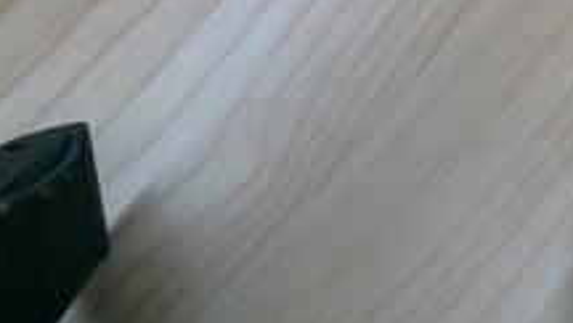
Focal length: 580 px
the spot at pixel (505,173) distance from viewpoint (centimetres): 9.7
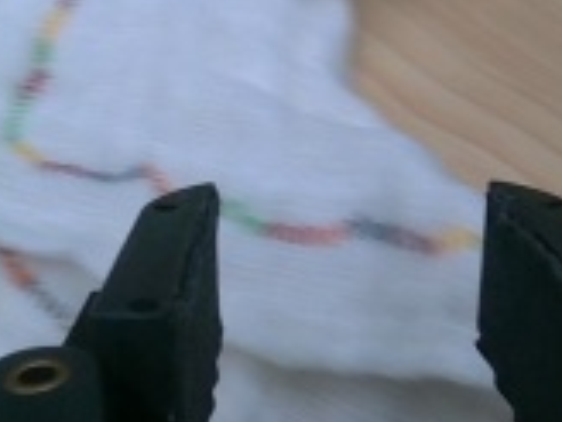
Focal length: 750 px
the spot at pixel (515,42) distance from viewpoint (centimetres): 22.8
